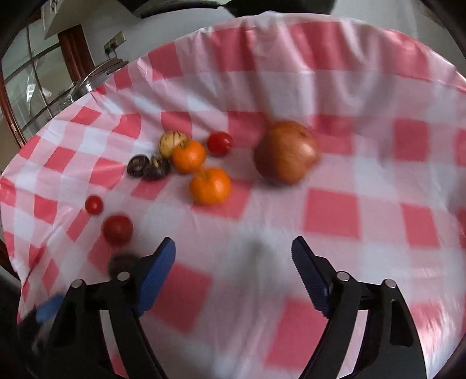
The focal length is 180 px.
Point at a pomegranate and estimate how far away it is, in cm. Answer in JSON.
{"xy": [287, 153], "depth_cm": 14.3}
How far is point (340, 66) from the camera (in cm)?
12.4
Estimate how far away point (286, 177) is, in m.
0.152
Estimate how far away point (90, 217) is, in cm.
21.5
